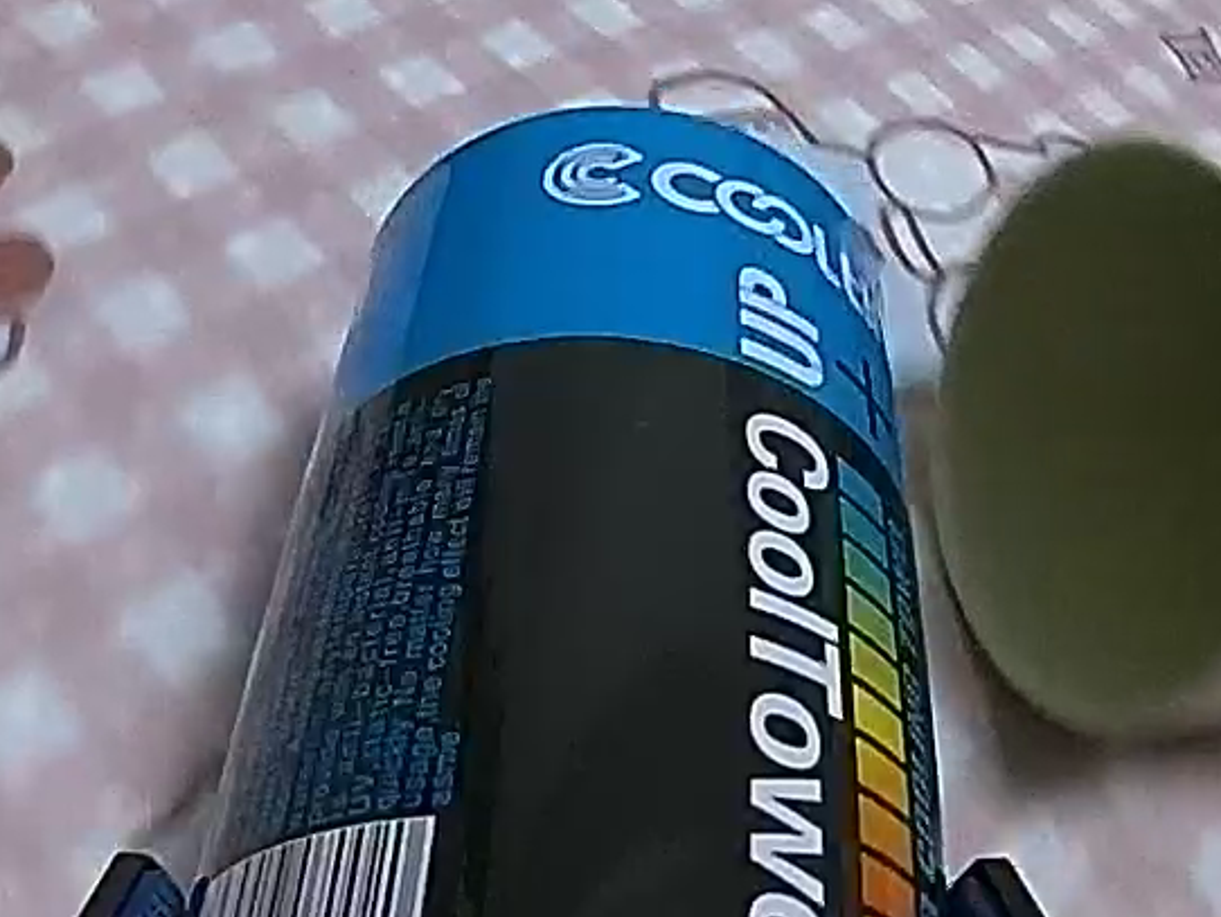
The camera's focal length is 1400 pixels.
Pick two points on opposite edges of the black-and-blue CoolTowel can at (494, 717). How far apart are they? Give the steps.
Physical size ≈ 5.7 cm
Edges: (236, 734), (927, 690)
Size in pixels = √((927 − 236)² + (734 − 690)²) = 692 px
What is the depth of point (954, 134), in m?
0.278
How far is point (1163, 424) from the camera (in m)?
0.188
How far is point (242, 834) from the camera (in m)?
0.103
